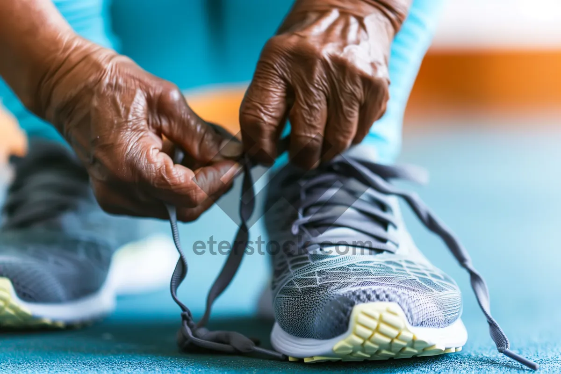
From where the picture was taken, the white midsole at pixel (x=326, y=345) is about 43 cm away.
